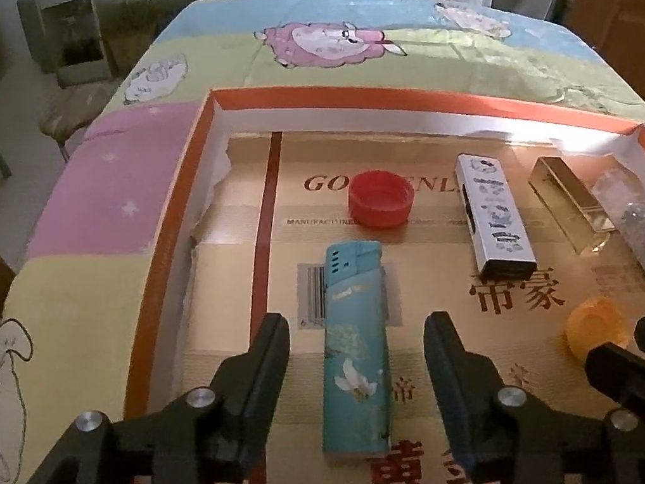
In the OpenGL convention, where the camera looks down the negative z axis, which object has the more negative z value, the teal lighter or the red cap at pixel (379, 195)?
the red cap
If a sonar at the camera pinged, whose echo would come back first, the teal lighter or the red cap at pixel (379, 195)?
the teal lighter
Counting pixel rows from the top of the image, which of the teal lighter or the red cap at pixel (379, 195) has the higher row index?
the teal lighter
